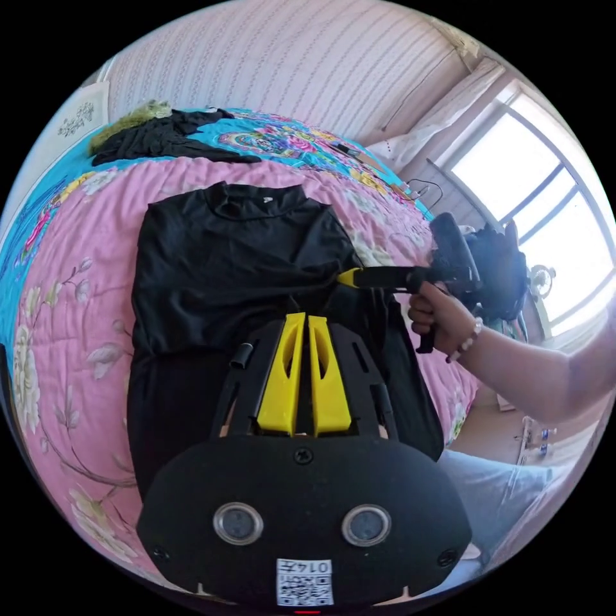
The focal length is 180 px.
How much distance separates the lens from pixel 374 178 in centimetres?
84.8

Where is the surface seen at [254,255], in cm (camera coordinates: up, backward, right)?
(9.0, -27.0, -9.2)

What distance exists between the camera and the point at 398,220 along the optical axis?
62.0cm

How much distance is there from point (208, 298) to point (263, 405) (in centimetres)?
19.5

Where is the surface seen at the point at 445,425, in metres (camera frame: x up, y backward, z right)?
(-0.261, -0.301, 0.311)

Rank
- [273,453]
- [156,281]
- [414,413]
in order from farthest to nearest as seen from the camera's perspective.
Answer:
[414,413] → [156,281] → [273,453]

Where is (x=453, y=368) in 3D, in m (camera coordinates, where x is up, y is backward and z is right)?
(-0.152, -0.387, 0.386)

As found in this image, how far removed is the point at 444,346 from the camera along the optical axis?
20.9cm

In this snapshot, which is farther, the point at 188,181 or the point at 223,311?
the point at 188,181

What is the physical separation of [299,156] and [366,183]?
35.6 centimetres

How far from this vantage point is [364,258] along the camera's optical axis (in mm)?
411

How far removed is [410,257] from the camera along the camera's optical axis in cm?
52.3

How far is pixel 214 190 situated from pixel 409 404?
0.539 meters

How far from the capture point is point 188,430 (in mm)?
140

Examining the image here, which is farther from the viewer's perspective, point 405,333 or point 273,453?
point 405,333

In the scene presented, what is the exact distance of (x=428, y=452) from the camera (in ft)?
0.832

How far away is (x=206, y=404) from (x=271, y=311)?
14.3 centimetres

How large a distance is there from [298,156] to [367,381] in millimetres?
813

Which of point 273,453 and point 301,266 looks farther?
point 301,266

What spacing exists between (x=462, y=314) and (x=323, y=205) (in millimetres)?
359

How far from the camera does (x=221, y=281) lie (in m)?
0.230

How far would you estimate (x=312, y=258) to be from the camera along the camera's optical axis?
0.317m

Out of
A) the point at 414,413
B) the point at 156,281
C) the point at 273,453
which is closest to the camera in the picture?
the point at 273,453
